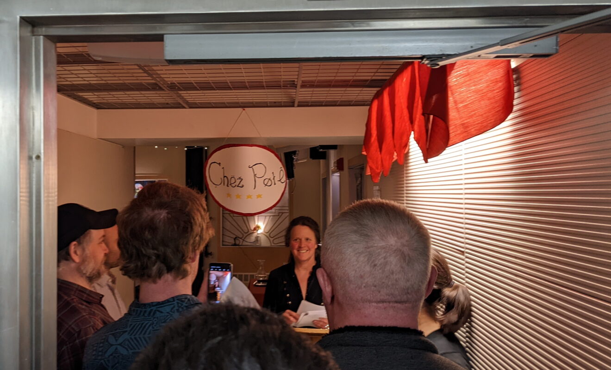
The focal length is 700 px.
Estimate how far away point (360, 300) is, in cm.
109.1
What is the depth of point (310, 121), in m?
2.565
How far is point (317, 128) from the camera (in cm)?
256.6
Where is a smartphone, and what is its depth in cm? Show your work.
Pixel: (218, 280)
Edge pixels: (212, 302), (223, 262)
Size in the image = sqrt((223 - 212)^2 + (302 - 262)^2) = 41 px
Physical size ≈ 13.0 cm
Distance = focal length * physical size / size in the image = 700 * 13.0 / 41 = 222.0 cm
